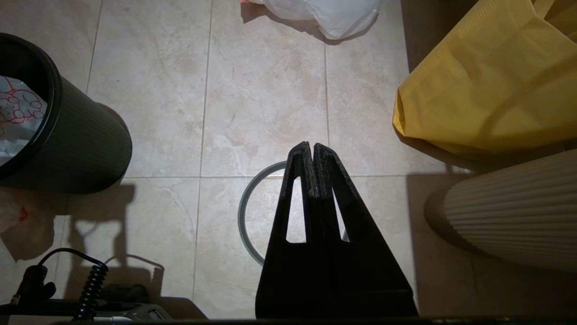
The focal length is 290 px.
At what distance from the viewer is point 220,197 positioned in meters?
0.668

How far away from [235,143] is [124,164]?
0.263 m

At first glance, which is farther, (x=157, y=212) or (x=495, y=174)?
(x=157, y=212)

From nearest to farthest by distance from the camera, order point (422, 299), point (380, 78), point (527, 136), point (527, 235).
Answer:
point (527, 235) < point (527, 136) < point (422, 299) < point (380, 78)

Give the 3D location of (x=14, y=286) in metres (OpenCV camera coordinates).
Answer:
(-0.607, 0.269, 0.627)

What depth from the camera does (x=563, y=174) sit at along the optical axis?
0.338 metres

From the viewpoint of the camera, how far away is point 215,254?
2.098 ft

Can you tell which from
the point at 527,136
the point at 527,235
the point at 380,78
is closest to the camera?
the point at 527,235

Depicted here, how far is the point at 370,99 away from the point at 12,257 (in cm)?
91.1

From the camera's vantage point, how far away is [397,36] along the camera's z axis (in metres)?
0.757

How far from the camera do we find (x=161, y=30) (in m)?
0.756

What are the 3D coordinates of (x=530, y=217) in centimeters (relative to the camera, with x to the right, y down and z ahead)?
(32.3, 7.2, 38.2)

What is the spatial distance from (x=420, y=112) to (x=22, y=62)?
758 millimetres

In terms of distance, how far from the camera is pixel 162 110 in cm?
71.5

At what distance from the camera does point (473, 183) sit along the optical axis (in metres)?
0.517

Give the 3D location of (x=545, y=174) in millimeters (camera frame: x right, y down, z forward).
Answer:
(328, 13, 366)

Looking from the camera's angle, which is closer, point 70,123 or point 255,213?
point 70,123

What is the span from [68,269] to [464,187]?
0.846m

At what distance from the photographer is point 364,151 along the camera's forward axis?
691 millimetres

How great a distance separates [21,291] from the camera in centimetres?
41.6

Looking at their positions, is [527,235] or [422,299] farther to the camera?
[422,299]

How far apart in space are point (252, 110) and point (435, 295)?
59.2cm

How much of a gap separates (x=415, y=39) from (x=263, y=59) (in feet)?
1.329
